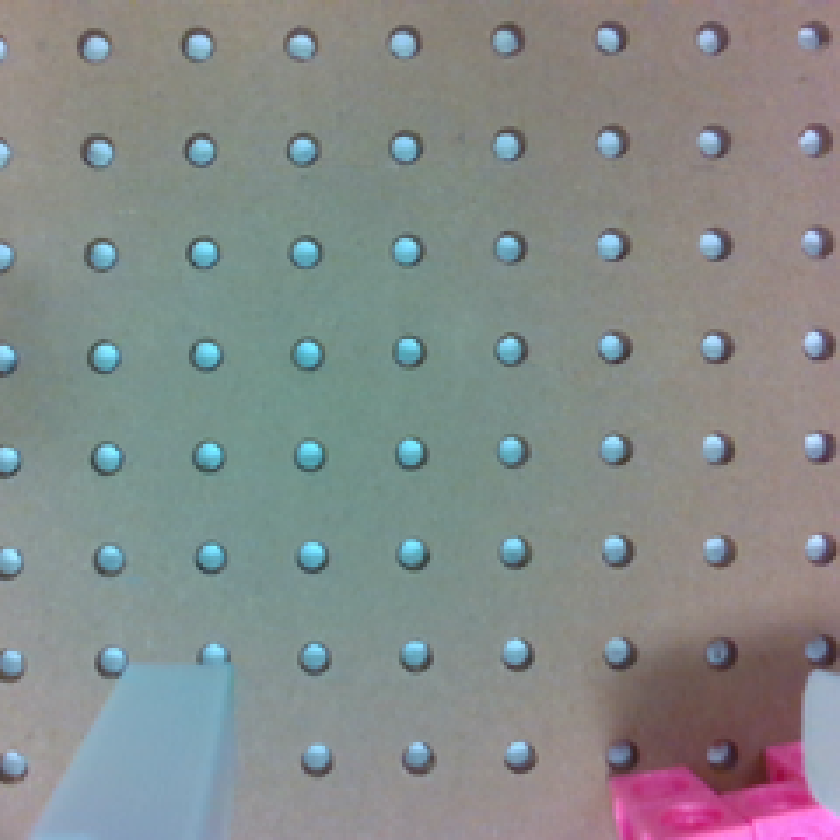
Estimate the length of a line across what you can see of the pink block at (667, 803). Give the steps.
Actual size: about 2.7 cm
Edge pixels: (614, 803), (726, 803)
Apparent size = 726 - 614 = 112 px
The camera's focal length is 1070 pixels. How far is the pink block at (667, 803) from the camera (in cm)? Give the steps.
Depth = focal length * actual size / apparent size = 1070 * 2.7 / 112 = 25.8 cm
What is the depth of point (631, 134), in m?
0.267
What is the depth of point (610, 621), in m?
0.269
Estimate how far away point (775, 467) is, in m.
0.268
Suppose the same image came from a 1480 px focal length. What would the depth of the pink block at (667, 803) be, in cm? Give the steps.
Depth = focal length * actual size / apparent size = 1480 * 2.7 / 112 = 35.7 cm
